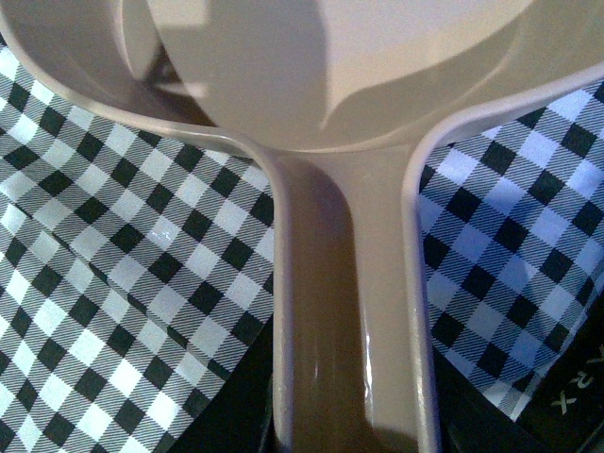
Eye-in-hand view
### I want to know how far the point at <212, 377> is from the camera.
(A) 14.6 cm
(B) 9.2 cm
A

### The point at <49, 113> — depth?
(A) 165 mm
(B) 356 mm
A

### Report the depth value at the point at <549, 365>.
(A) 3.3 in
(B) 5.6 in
B

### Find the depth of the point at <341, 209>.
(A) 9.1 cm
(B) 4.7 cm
A

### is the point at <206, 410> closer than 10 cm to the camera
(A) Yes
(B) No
A

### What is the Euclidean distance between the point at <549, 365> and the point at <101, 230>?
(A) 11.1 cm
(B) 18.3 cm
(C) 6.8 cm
B

